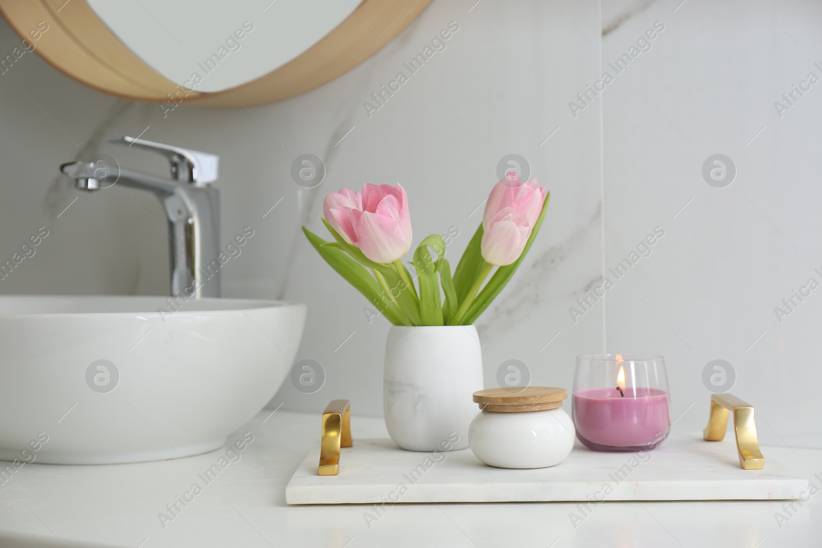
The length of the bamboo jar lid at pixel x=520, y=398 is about 7.2cm.
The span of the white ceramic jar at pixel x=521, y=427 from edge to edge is 8.0cm.
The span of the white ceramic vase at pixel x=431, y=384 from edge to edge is 8.3cm.
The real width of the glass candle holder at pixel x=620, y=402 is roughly 9.5cm.
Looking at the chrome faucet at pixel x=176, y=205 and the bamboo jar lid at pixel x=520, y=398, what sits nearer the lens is the bamboo jar lid.
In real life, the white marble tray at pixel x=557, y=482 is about 38.7cm long.
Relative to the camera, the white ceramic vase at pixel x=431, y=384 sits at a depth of 80.2cm.
